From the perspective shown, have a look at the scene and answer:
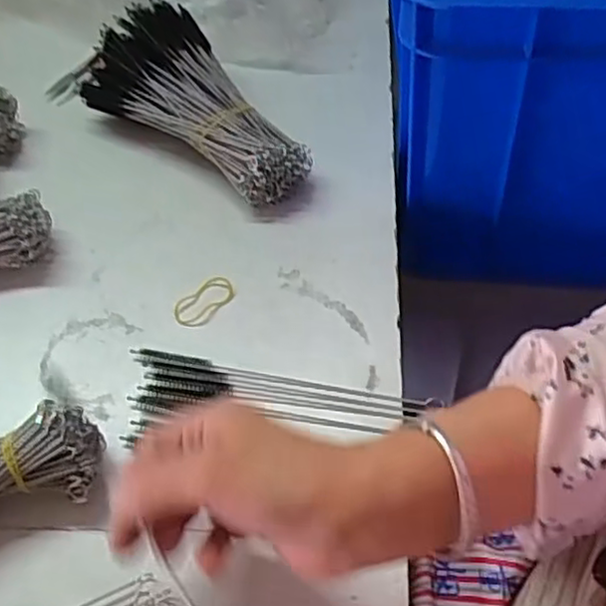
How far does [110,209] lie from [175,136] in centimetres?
7.6

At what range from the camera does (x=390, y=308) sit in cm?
46.3

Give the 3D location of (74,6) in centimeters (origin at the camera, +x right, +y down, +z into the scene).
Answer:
(-21.5, -27.9, 67.4)

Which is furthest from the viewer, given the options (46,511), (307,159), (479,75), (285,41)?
(285,41)

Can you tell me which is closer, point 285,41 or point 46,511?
point 46,511

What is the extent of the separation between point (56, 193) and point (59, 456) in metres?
0.244

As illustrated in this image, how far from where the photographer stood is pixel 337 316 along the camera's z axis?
1.531 ft

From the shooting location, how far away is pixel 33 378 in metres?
0.460

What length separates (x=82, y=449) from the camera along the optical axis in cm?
37.5

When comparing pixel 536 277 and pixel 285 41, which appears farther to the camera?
pixel 285 41

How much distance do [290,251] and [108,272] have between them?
0.425 ft

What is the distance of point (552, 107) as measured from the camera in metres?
0.438

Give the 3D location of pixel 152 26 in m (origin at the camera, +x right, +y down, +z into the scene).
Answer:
(-0.118, -0.217, 0.561)

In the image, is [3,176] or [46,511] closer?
[46,511]

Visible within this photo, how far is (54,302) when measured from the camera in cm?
49.0

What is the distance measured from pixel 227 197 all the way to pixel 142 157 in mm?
93

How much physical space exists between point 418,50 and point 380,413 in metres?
0.217

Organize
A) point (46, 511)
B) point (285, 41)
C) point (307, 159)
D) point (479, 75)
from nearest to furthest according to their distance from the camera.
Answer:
point (46, 511), point (479, 75), point (307, 159), point (285, 41)

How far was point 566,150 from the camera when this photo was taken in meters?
0.463

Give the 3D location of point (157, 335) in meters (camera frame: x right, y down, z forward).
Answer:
(-0.094, 0.021, 0.462)

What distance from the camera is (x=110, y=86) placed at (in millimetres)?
570

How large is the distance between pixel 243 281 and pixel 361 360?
0.103 metres

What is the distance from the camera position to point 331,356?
44.6 centimetres
